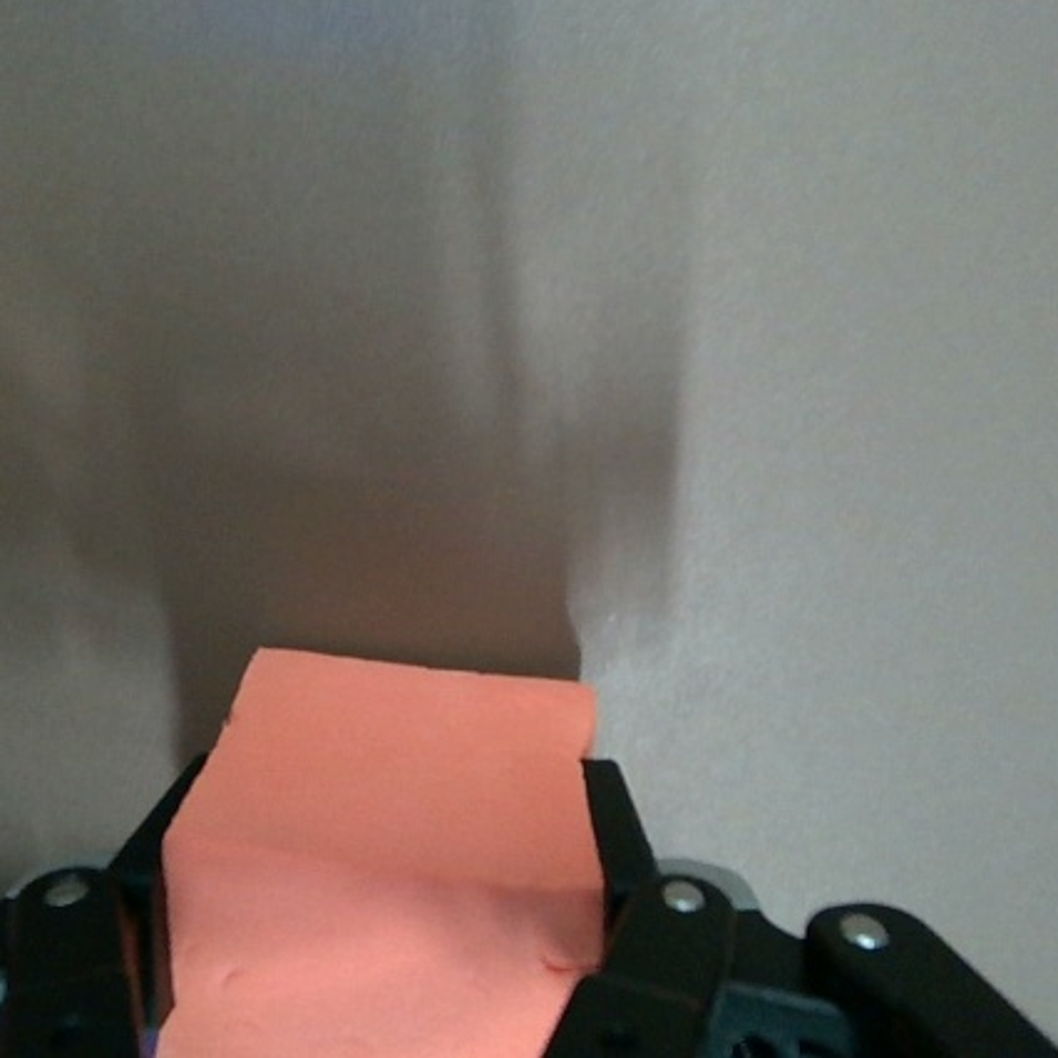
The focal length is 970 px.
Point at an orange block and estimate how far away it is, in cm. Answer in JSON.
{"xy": [383, 870], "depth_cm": 11.8}
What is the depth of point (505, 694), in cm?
16.1
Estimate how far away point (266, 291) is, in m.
0.160
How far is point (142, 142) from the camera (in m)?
0.154
